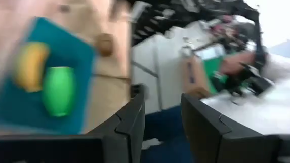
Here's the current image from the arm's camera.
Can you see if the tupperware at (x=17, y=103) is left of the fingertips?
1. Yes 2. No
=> 1
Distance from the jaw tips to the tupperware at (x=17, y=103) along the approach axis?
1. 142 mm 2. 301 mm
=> 1
